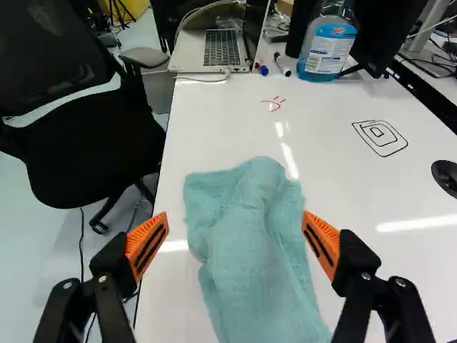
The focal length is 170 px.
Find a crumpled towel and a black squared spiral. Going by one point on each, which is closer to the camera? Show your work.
Crumpled towel: pixel (250, 236), depth ≈ 17.3 cm
Black squared spiral: pixel (380, 138), depth ≈ 33.4 cm
Comparison: 17.3 < 33.4
Answer: crumpled towel
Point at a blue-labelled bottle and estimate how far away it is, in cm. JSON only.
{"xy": [327, 43], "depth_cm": 37.7}
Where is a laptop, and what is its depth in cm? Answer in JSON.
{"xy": [213, 49], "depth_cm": 52.4}
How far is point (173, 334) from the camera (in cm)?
17.7
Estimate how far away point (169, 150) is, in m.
0.316
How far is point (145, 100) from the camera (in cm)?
81.5
